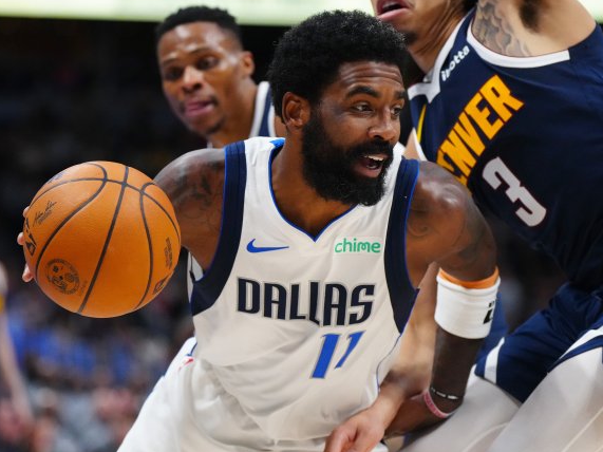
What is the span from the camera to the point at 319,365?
3115 millimetres

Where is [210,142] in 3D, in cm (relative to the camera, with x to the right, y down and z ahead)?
(-47, -43, 504)

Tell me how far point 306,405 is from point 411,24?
4.58 feet

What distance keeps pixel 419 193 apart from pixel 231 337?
29.1 inches

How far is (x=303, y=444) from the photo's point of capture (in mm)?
3266

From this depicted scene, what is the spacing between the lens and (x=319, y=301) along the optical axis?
3.04 m

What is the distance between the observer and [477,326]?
10.9ft

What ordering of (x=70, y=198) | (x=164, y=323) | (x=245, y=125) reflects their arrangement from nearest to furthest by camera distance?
(x=70, y=198)
(x=245, y=125)
(x=164, y=323)

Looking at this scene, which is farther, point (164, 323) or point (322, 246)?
point (164, 323)

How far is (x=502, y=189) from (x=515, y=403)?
0.75m

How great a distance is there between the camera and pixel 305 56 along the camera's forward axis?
3021 mm

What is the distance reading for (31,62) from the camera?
17.7 m

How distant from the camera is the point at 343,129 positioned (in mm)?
2899

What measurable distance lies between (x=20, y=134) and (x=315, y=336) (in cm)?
1448

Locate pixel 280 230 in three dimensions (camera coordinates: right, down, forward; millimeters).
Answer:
(-64, 14, 2993)

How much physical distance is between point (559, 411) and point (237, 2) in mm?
9867

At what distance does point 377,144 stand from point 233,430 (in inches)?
42.4

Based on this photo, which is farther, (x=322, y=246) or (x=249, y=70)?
(x=249, y=70)

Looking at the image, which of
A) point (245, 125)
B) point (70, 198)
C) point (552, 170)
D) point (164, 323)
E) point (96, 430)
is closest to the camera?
point (70, 198)

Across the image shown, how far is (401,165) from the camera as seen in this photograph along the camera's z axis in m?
3.06

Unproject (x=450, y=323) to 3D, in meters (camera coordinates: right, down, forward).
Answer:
(0.49, 0.32, 3.31)

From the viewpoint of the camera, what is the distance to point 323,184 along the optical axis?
2.95 meters

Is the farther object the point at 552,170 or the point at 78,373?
the point at 78,373
